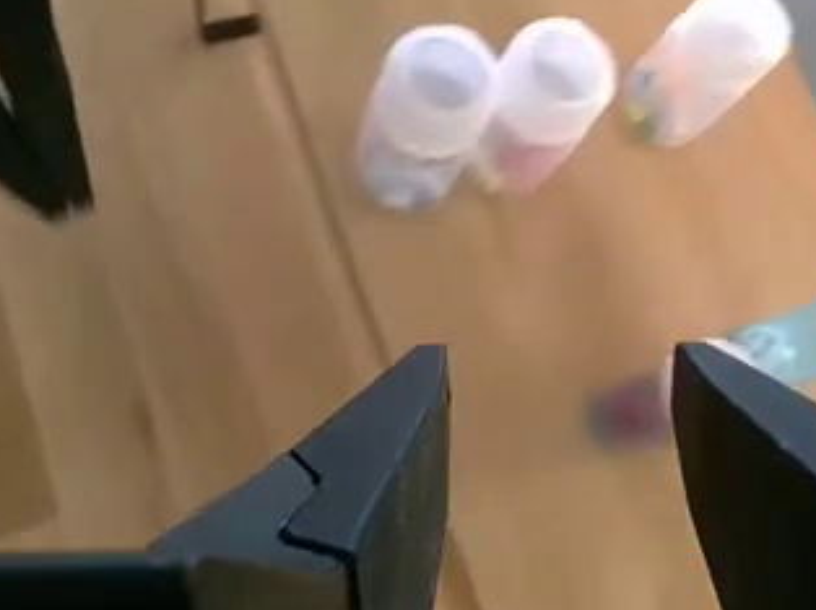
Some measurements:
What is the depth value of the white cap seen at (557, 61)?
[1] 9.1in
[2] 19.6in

1

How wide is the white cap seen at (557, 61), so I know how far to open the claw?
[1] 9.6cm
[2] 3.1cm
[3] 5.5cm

2

